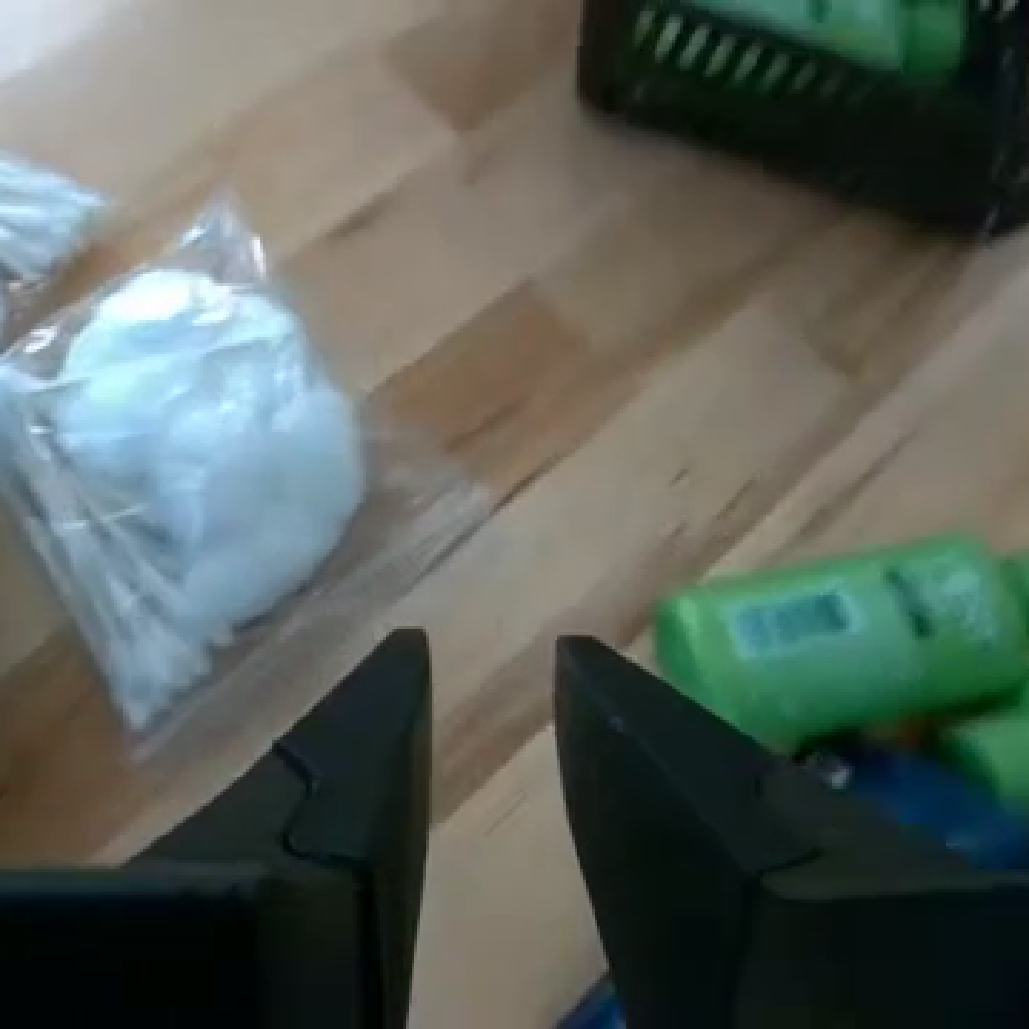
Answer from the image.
1. In the camera's image, would moving the green bottle at (876,638) straight to the right head it toward the white packet at (235,513)?
no
2. To widen the gap between the white packet at (235,513) and the green bottle at (876,638) by moving only the white packet at (235,513), should it be shoved right or left in the image?
left
